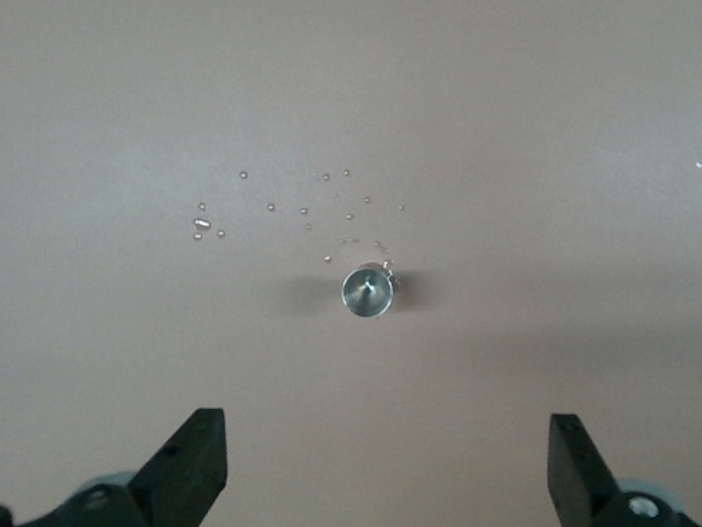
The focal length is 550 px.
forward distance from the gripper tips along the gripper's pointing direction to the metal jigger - 14.5 inches.
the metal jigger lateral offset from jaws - Left: 1.7 inches.
